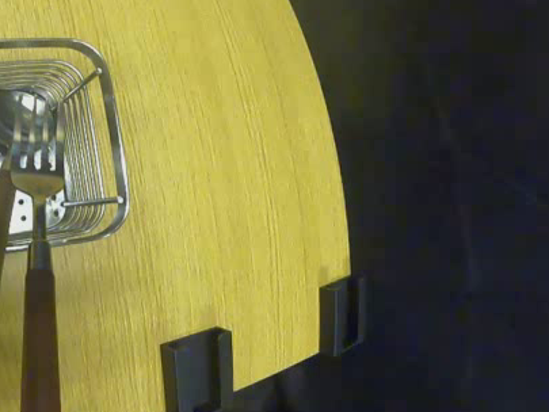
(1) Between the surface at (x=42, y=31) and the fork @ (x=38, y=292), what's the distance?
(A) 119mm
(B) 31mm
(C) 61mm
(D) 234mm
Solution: (D)
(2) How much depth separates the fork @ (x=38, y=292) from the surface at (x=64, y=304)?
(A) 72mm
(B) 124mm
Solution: (B)
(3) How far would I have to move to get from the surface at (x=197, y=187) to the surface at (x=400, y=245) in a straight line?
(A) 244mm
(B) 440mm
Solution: (B)
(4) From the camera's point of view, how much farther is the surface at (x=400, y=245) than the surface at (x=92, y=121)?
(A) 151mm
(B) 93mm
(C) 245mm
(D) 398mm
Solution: (D)
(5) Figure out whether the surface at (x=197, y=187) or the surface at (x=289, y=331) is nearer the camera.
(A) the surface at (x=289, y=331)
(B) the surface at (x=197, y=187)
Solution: (B)
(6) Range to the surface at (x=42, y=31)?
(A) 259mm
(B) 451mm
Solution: (A)
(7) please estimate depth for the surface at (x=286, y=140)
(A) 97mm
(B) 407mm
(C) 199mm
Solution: (B)
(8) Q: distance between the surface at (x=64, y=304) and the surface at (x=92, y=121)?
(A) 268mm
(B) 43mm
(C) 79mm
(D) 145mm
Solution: (D)
